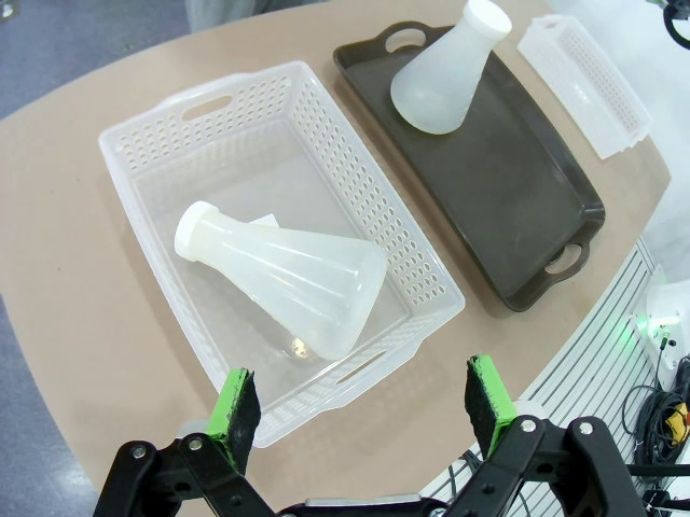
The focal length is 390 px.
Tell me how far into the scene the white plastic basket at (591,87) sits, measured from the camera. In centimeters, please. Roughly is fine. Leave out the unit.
53
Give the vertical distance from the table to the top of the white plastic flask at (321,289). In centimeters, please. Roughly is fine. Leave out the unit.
9
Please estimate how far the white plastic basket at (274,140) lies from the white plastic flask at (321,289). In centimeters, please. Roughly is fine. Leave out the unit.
20
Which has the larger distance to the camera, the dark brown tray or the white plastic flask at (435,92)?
dark brown tray
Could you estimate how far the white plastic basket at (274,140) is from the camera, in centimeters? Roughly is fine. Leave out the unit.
40
